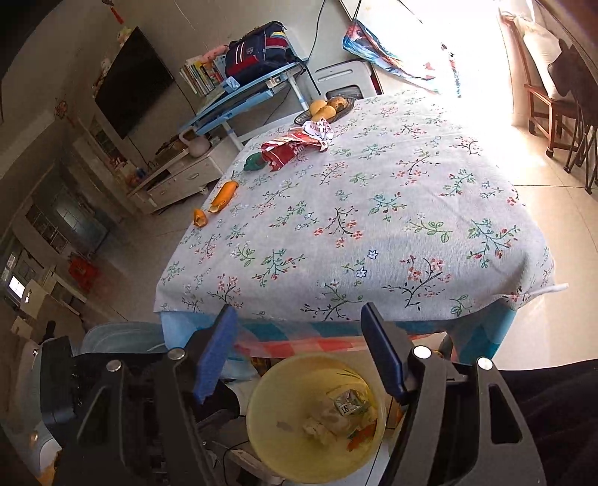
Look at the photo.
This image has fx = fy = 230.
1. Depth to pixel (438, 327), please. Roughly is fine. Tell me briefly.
Roughly 230 mm.
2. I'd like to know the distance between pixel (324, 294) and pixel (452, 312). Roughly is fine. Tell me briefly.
Straight line: 114 mm.
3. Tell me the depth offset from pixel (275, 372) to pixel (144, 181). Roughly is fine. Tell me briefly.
That's about 1513 mm.
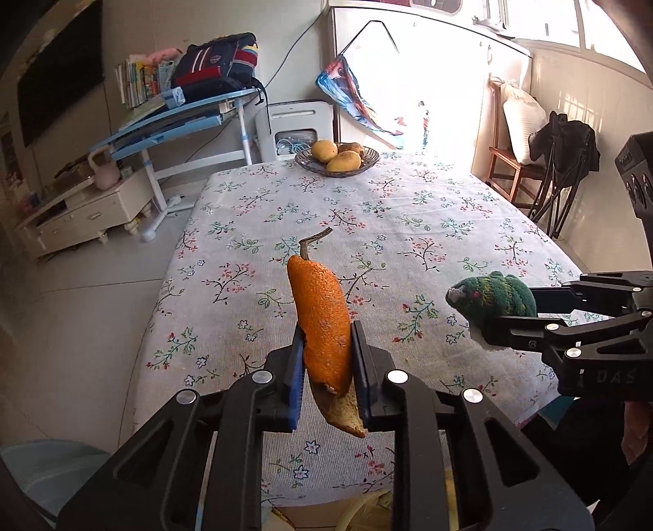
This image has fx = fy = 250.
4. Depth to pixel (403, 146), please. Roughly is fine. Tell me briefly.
Roughly 1073 mm.
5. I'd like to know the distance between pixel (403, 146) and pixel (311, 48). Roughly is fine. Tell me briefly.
Straight line: 708 mm.
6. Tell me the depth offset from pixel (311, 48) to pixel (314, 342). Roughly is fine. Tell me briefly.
That's about -829 mm.
